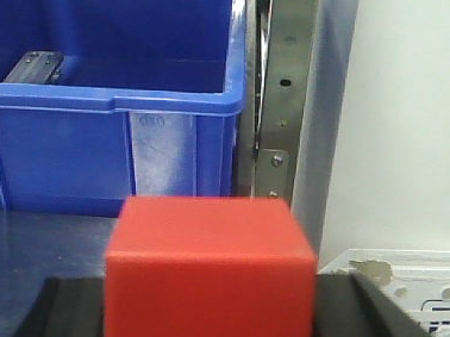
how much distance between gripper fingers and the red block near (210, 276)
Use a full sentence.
The separation between the fingertips and the red block near (210, 276) measures 1.4 inches.
